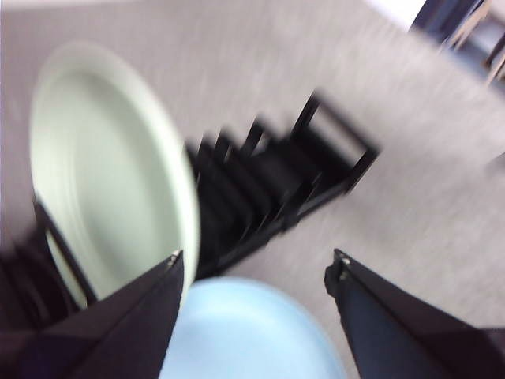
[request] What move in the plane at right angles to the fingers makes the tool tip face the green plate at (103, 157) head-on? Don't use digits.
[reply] left twelve centimetres and up zero centimetres
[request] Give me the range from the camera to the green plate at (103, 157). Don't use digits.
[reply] twenty-seven centimetres
